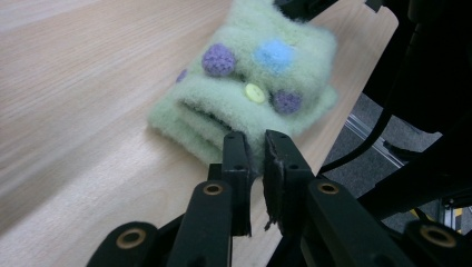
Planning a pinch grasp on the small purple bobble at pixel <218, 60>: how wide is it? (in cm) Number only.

1.3

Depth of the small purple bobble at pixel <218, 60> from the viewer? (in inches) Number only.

3.9

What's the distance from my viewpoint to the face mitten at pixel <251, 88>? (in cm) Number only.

10.2

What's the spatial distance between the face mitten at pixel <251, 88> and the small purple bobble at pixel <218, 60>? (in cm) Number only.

1.8

